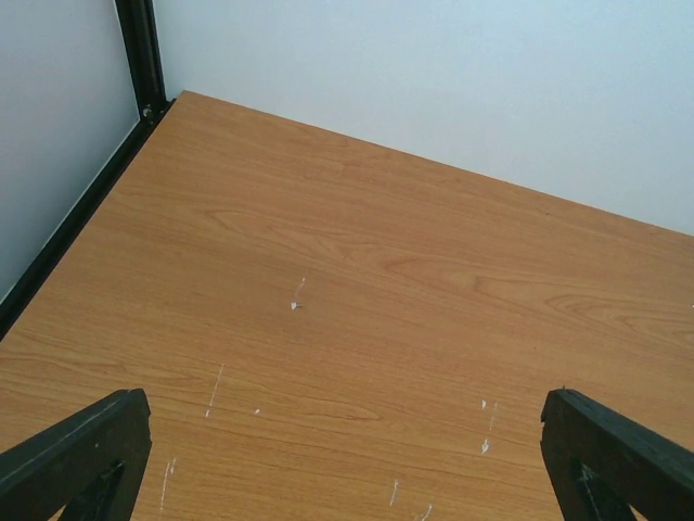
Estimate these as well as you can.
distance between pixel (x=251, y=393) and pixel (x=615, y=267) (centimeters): 49
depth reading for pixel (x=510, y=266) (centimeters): 52
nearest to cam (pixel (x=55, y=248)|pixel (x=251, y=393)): pixel (x=251, y=393)
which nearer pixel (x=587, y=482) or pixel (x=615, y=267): pixel (x=587, y=482)
